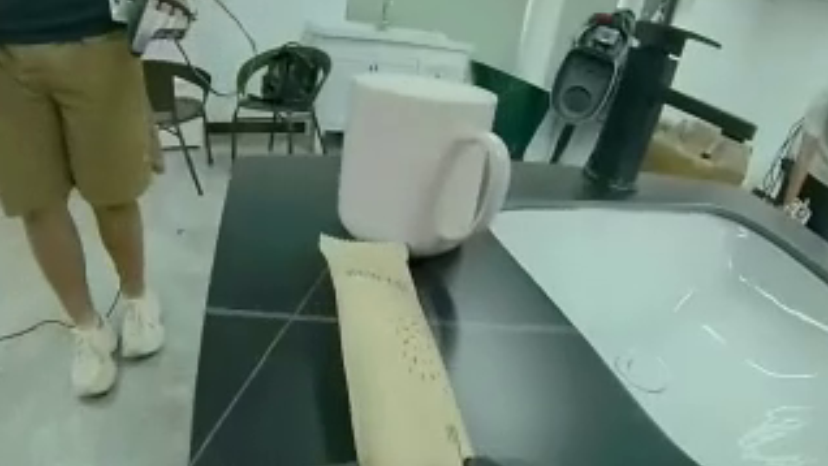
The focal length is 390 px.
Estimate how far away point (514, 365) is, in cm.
17.1
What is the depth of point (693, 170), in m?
2.34
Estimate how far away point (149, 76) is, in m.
1.41
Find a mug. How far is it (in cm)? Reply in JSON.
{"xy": [417, 167], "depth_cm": 19.4}
